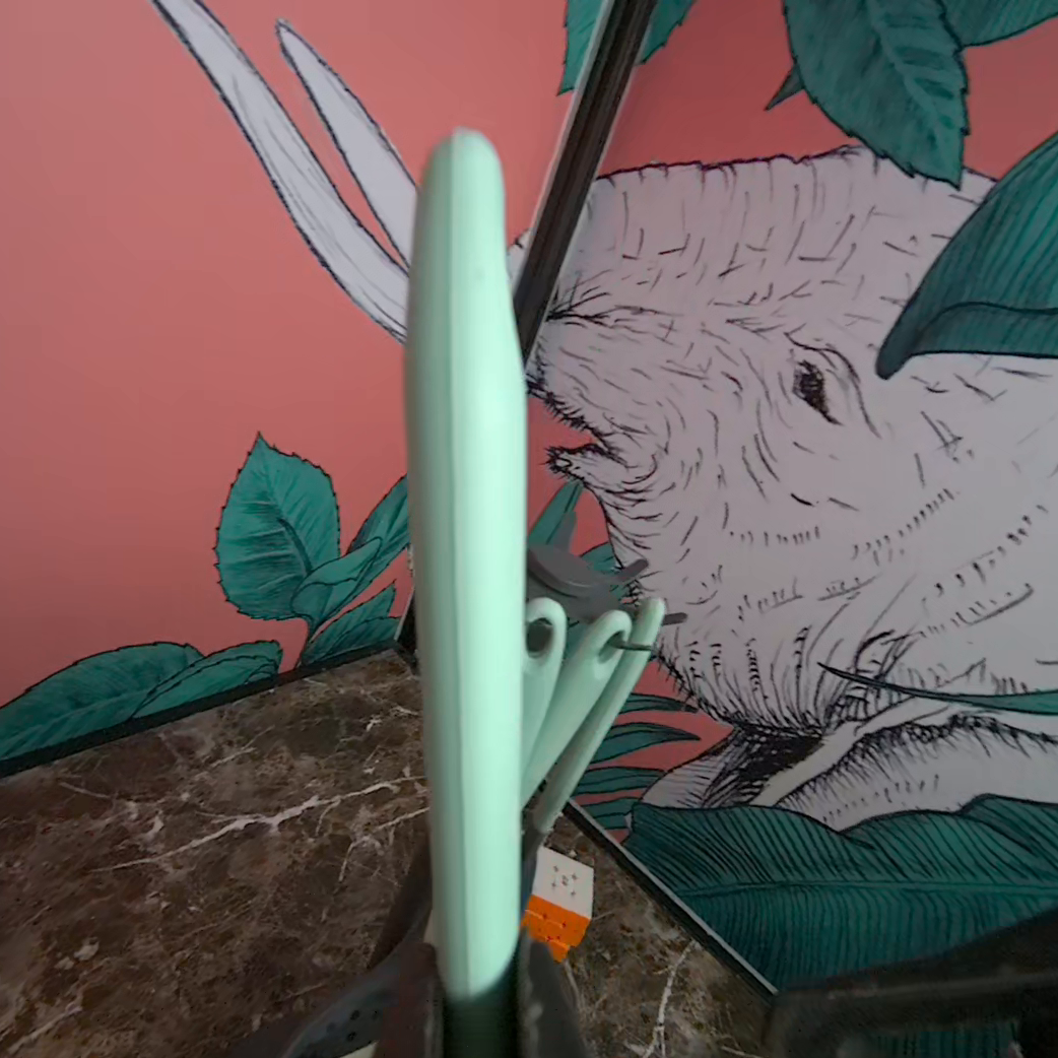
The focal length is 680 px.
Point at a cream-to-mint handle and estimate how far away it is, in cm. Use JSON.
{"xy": [459, 361], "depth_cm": 6.4}
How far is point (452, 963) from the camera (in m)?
0.079
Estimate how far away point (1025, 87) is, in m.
0.499
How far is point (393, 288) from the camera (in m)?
0.665
